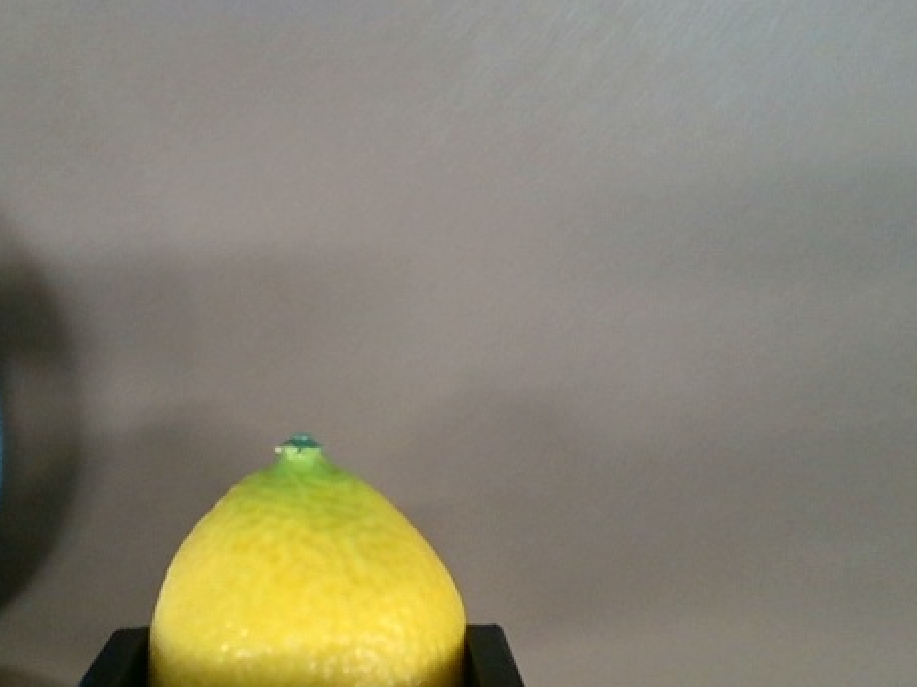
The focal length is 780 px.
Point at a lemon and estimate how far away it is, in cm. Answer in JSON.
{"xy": [308, 627], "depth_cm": 12.3}
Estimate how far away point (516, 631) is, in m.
0.24
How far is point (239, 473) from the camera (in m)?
0.23
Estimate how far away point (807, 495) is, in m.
0.23
